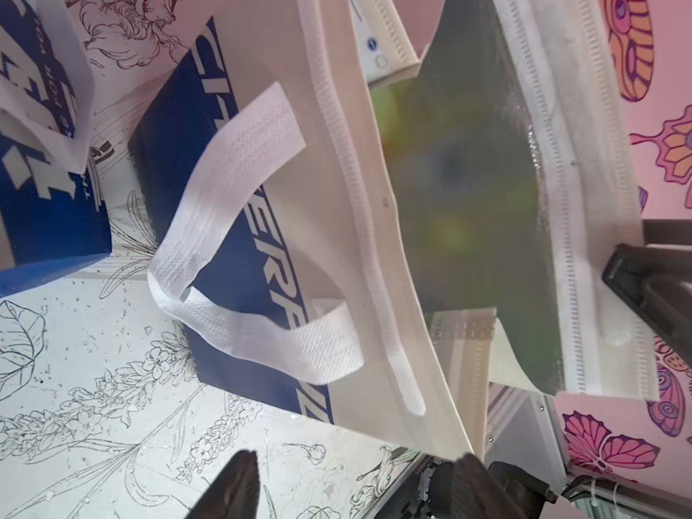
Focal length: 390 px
How far away along the pointing direction is the bag seen at x=298, y=306 from the gripper fingertips?
Approx. 0.094 meters

Is the white handle seen at x=313, y=352 less than 0.04 meters from the gripper's fingertips? Write 1 for yes and 0 for no.
0

Sideways move to line up with the bag seen at x=298, y=306, please.
Left by 0.029 meters

